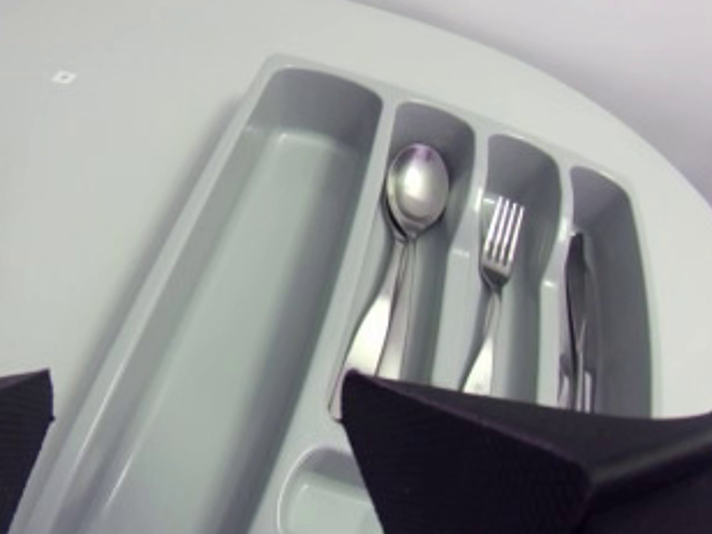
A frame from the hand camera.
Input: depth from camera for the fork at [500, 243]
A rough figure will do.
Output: Around 14 inches
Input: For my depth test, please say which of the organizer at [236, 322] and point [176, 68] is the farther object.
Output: Point [176, 68]
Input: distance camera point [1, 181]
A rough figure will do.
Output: Around 11 inches
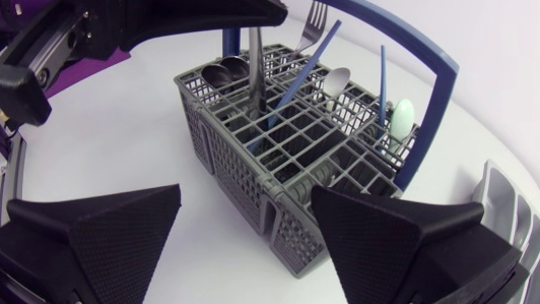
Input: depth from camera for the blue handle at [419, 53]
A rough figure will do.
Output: Around 4 inches
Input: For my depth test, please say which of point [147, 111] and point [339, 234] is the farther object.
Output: Point [147, 111]
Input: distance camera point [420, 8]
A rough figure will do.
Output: Around 16 inches
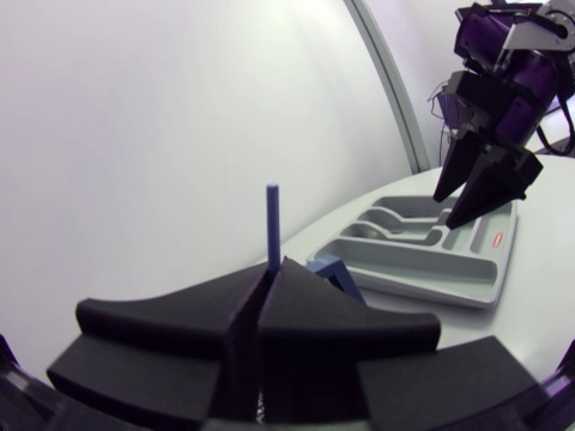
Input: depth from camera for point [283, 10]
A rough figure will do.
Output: Around 31 inches
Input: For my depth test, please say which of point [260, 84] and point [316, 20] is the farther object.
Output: Point [316, 20]
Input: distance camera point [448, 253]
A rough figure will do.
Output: Around 14 inches
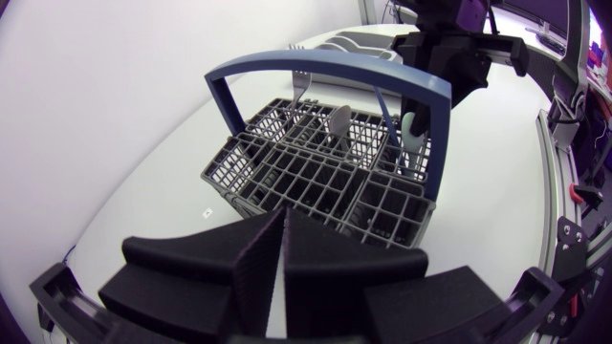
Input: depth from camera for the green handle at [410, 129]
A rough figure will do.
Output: Around 6 inches
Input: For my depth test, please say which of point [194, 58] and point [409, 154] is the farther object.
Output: Point [194, 58]
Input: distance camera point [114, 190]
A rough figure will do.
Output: Around 19 inches
